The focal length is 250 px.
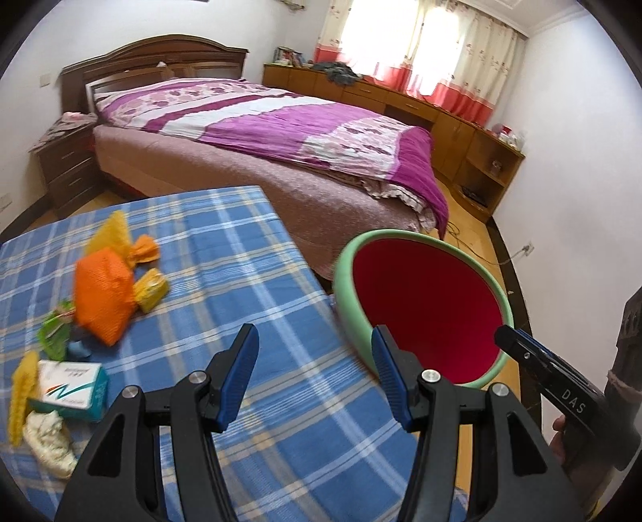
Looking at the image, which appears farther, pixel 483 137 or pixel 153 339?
pixel 483 137

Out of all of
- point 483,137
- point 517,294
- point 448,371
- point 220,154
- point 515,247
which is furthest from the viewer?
point 483,137

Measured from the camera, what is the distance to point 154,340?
18.2 cm

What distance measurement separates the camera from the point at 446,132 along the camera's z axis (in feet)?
7.079

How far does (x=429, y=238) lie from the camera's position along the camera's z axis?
0.348 m

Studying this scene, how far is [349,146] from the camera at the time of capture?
28.15 inches

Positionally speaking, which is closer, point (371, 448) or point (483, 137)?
point (371, 448)

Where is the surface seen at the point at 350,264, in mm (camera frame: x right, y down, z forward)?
(33, -1, 257)

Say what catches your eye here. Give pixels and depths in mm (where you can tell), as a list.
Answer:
- purple cover (281, 117)
- nightstand (68, 161)
- crumpled tissue (48, 440)
- green wrapper (54, 329)
- blue checked table (249, 257): 284 mm
- orange mesh bag (100, 293)

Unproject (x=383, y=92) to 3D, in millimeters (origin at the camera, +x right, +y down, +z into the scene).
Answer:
(756, -1988, 2259)

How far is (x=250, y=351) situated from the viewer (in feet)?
0.315

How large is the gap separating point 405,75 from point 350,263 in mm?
3133

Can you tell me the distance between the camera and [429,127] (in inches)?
90.33

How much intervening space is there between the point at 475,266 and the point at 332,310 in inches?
9.25

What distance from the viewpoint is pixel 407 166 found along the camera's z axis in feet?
2.184

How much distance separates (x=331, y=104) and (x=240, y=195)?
176.2 centimetres

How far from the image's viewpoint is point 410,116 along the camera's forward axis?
7.584 ft

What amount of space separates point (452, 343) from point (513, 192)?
203.1 centimetres
